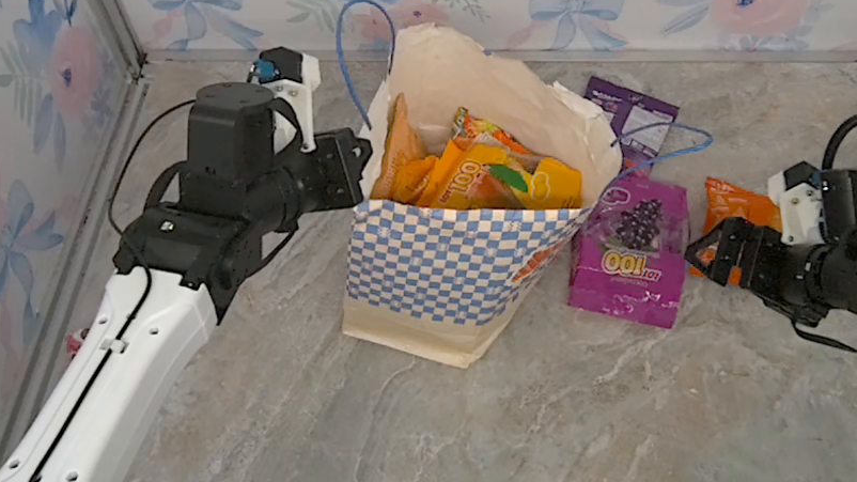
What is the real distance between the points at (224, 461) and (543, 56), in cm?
72.9
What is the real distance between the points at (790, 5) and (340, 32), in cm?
76.1
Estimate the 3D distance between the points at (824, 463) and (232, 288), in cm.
66.2
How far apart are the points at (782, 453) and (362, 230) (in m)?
0.517
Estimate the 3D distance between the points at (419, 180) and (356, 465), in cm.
31.9
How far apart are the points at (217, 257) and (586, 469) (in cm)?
50.8
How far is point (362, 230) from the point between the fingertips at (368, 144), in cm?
8.7
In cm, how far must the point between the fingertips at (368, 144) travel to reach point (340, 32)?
11.5
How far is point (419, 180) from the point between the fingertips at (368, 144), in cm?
16.5
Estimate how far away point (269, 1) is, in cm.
119.0
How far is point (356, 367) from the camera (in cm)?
91.8
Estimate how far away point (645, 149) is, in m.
1.101
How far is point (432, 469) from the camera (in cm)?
84.7
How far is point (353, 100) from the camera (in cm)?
77.8
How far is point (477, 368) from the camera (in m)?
0.917
